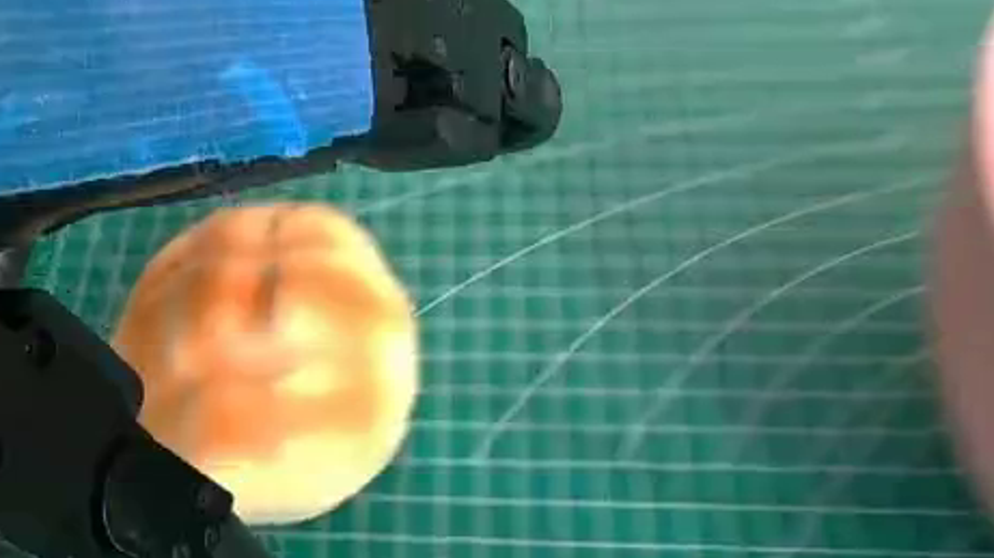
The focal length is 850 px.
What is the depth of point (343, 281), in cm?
20.1
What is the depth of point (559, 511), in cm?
20.4
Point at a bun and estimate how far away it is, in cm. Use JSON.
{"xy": [266, 360], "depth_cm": 18.7}
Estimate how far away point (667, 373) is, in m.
0.22
